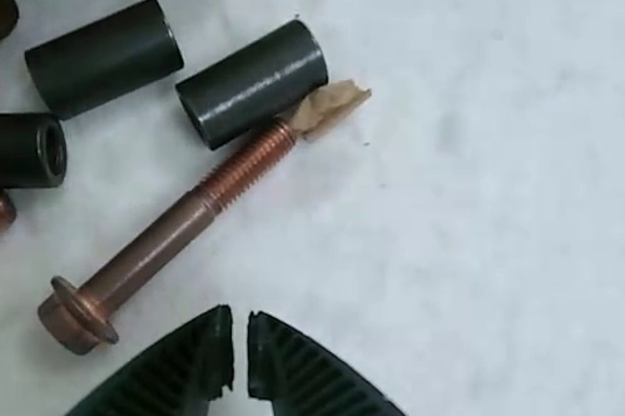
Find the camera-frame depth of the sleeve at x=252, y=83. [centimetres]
It's 14cm away.
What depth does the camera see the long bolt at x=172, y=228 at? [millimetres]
137mm.
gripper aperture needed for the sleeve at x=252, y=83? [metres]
About 0.02m.
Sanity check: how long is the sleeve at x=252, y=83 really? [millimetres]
36mm.
